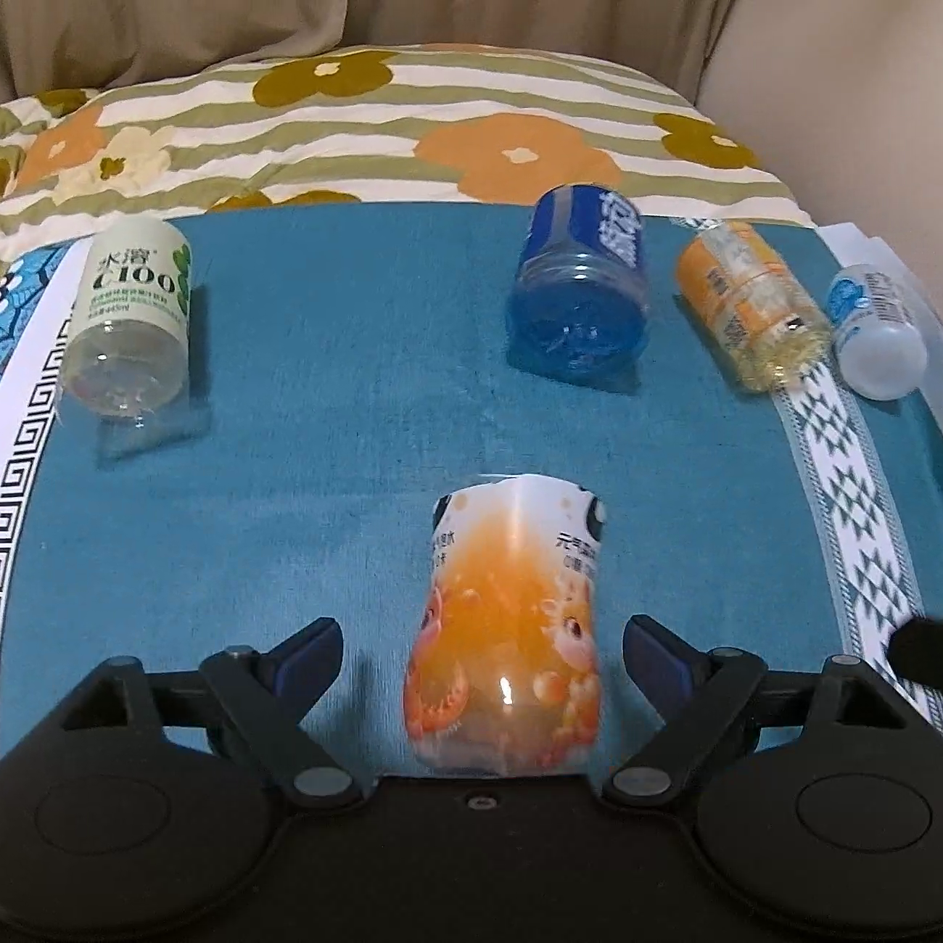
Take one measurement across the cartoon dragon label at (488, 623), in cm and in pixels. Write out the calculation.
Physical span ≈ 4.8 cm
Endpoints: (422, 622), (592, 626)
Span in the image = sqrt((592 - 422)^2 + (626 - 622)^2) = 170 px
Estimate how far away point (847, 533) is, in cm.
23.3
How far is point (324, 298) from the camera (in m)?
0.264
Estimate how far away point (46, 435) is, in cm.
21.3
